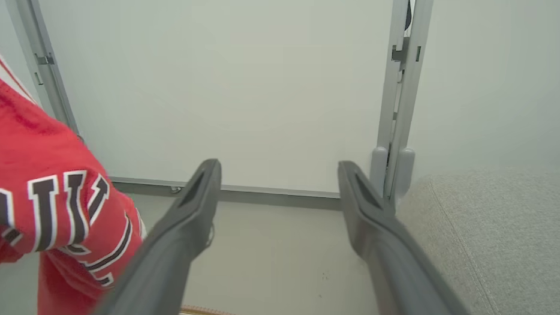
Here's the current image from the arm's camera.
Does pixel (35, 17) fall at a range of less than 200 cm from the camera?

yes

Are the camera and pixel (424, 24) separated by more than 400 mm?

yes

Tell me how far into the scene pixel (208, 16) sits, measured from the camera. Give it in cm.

It's 71.9 cm away.

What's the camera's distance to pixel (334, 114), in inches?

The camera is 30.9 in from pixel (334, 114).

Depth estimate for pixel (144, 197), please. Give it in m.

1.028 m, roughly.

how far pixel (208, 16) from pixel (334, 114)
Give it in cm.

Looks like 41.2 cm.

